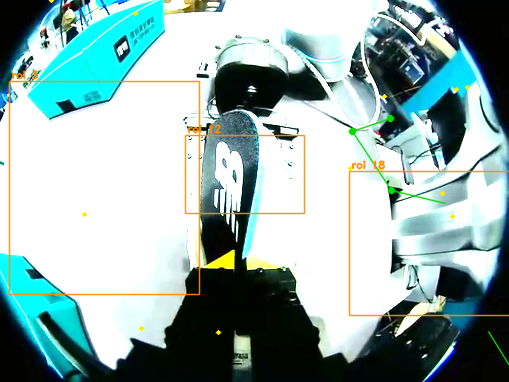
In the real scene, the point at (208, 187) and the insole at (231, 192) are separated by 1.2 inches, point to point.
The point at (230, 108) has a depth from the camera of 6.7 inches.
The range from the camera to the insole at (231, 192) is 4.0 inches.
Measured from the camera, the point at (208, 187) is 4.9 inches away.
